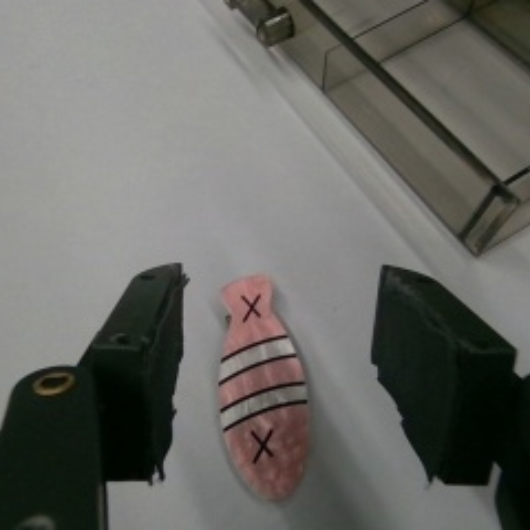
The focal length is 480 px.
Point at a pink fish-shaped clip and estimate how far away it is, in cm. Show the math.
Pixel: (261, 380)
Edges: (263, 277), (263, 495)
Size in the image = 495 - 277 = 218 px
Physical size: about 5.8 cm
Distance = focal length * physical size / size in the image = 480 * 5.8 / 218 = 12.8 cm
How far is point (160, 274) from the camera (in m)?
0.09
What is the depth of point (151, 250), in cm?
15.3
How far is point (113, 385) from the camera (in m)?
0.07
